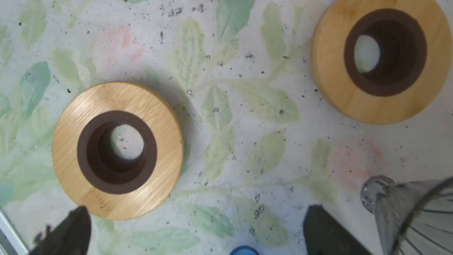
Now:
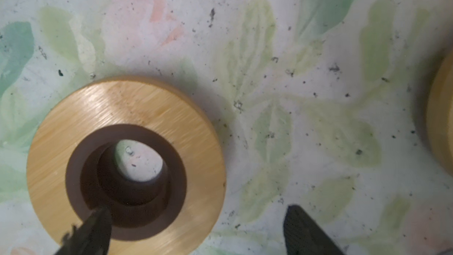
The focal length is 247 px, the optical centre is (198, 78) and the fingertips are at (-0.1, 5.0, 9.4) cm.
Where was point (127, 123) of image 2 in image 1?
[112, 110]
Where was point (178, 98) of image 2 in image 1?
[143, 89]
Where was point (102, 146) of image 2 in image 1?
[98, 128]
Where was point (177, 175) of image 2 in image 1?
[149, 140]
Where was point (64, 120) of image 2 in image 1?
[72, 116]
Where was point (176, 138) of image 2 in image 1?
[144, 115]
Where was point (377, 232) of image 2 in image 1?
[311, 172]
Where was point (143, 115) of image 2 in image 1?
[121, 103]
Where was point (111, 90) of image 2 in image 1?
[99, 90]
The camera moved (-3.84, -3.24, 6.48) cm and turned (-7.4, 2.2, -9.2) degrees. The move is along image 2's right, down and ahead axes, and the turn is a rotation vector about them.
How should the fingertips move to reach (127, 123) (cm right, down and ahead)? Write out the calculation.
In image 1: (112, 110)
Lens distortion: small
Without the rotation = (112, 110) rotated by (7.4, -2.2, 9.2) degrees = (100, 63)
Shift in y = 63 − 123 = -60 px
Pixels from centre = 63 − 78 = -15 px
Depth = (focal length × move down − pixels from centre × move ahead) / shift = (247 × (-3.24) − (-15) × 6.48) / (-60) = (-800.28 − (-97.2)) / (-60) = -703.08 / (-60) = 11.7 cm
Right of the camera = (x − centre x) × depth / focal length = (127 − 198) × 11.7 / 247 = -3.4 cm
Down from the camera = (y − centre y) × depth / focal length = (123 − 78) × 11.7 / 247 = 2.1 cm
Offset = (right, down, depth) − fingertips = (-3.4, 2.1, 11.7) − (-0.1, 5.0, 9.4) = (-3.3, -2.9, 2.3) cm
Between the fingers? no
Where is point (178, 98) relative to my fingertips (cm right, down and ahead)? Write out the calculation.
In image 1: (143, 89)
Lens distortion: small
Without the rotation = (143, 89) rotated by (7.4, -2.2, 9.2) degrees = (134, 47)
Shift in y = 47 − 98 = -51 px
Pixels from centre = 47 − 78 = -31 px
Depth = (focal length × move down − pixels from centre × move ahead) / shift = (247 × (-3.24) − (-31) × 6.48) / (-51) = (-800.28 − (-200.88)) / (-51) = -599.4 / (-51) = 11.8 cm
Right of the camera = (x − centre x) × depth / focal length = (178 − 198) × 11.8 / 247 = -1.0 cm
Down from the camera = (y − centre y) × depth / focal length = (98 − 78) × 11.8 / 247 = 1.0 cm
Offset = (right, down, depth) − fingertips = (-1.0, 1.0, 11.8) − (-0.1, 5.0, 9.4) = (-0.9, -4.0, 2.4) cm
Between the fingers? no
